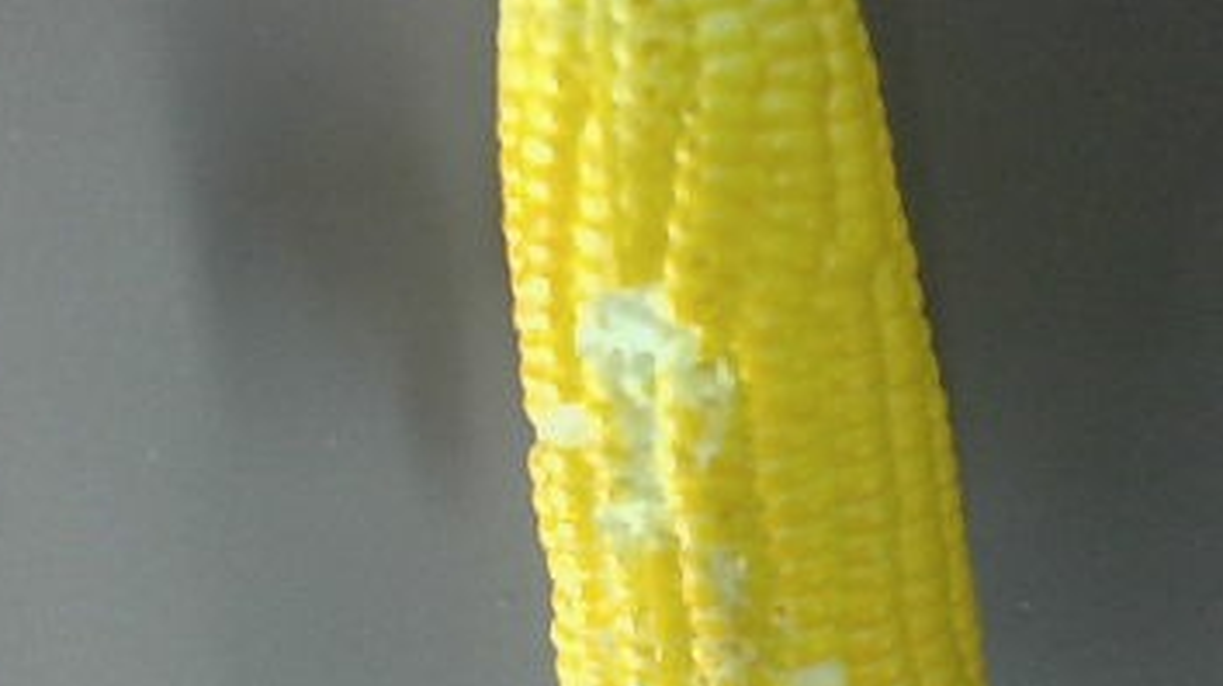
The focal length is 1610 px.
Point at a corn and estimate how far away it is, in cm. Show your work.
Position in the image: (743, 455)
Endpoints: (523, 392), (925, 338)
Size in pixels = √((925 − 523)² + (392 − 338)²) = 406 px
Real size ≈ 4.6 cm
Distance from the camera = focal length × real size / size in pixels = 1610 × 4.6 / 406 = 18.2 cm
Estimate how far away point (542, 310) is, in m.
0.18
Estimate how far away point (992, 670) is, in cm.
22.7
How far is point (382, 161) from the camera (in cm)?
20.9
